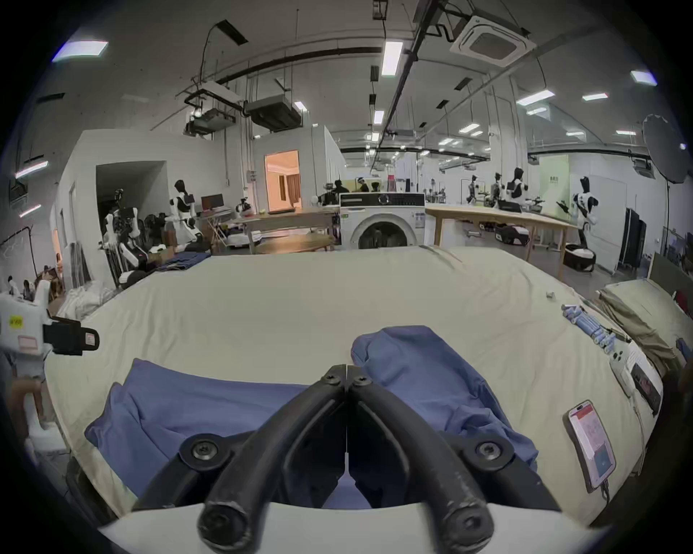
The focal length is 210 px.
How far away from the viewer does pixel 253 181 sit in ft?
18.356

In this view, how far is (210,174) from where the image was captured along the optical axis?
14.672 feet

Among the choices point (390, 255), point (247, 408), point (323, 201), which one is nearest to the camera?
point (247, 408)

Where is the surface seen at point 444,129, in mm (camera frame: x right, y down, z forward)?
(3908, -5894, 6180)

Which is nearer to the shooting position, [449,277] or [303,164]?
[449,277]

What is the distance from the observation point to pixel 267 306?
0.509m

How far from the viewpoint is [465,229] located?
177.27 inches

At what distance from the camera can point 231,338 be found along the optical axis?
0.380 m

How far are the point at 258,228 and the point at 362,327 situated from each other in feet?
4.802

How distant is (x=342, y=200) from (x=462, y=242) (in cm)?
312.9

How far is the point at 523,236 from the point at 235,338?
181.50 inches

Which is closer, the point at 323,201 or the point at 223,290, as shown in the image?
the point at 223,290

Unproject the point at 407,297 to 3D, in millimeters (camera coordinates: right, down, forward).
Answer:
(159, 52, 520)

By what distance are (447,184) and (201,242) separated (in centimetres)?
757.0

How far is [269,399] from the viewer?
0.252 m

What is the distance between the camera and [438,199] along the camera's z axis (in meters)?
6.644

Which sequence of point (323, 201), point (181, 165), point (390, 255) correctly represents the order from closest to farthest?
point (390, 255) → point (323, 201) → point (181, 165)

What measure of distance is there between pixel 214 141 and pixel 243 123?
1021 mm

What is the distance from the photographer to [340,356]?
34.0 centimetres

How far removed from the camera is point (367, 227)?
136.5 centimetres

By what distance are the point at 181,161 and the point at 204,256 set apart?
190.75 inches

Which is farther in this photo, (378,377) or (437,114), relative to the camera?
(437,114)

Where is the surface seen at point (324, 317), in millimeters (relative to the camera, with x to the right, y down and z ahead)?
(-50, 92, 454)
